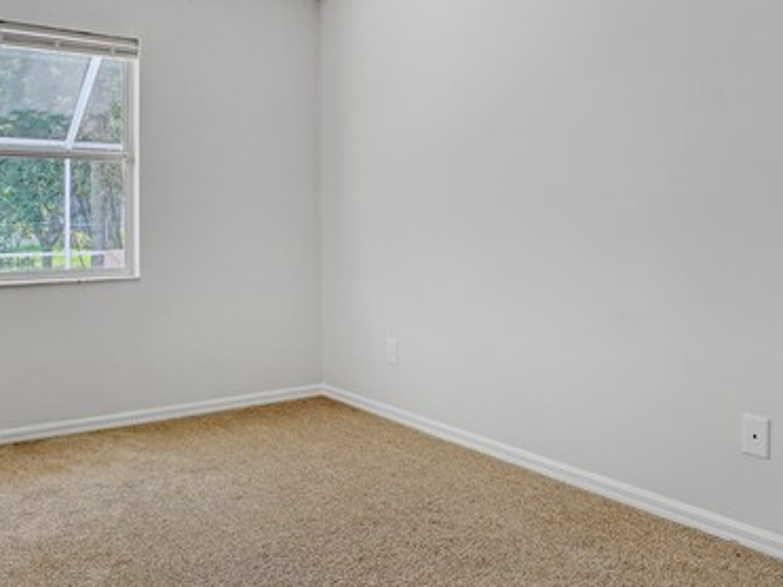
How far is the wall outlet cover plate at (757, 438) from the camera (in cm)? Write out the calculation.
Endpoints: (756, 414), (755, 456)
Physical size ≈ 12.7 cm
Apparent size = sqrt((756 - 755)^2 + (456 - 414)^2) = 42 px
Focal length ≈ 750 px
Distance from the camera = focal length * physical size / apparent size = 750 * 12.7 / 42 = 226.8 cm
